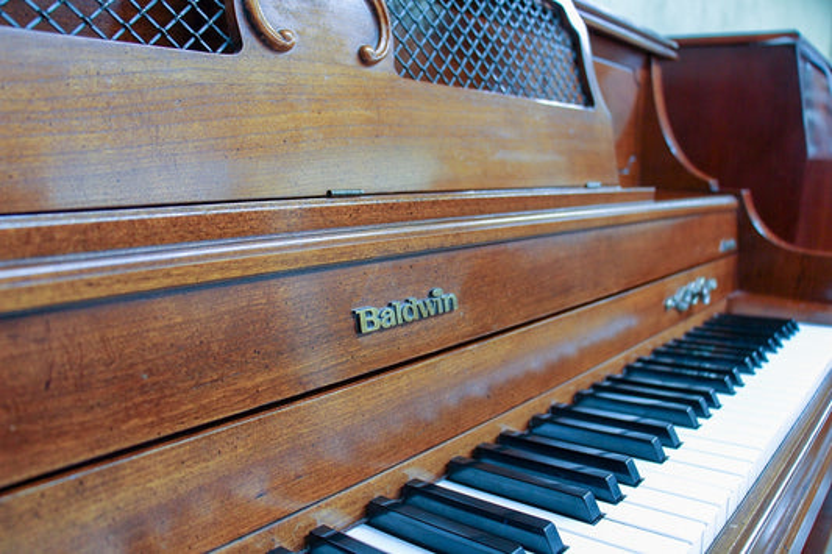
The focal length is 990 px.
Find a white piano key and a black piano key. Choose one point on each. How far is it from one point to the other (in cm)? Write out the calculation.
White piano key: at (696, 478), depth ≈ 51.1 cm
Black piano key: at (526, 489), depth ≈ 48.7 cm
Offset in the image plane ≈ 9.1 cm
Depth offset = 51.1 - 48.7 = 2.4 cm
Total distance = sqrt(offset in the image plane^2 + depth offset^2) = sqrt(9.1^2 + 2.4^2) = 9.4 cm
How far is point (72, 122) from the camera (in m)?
0.423
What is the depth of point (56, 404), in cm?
37.2
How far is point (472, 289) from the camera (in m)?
0.540
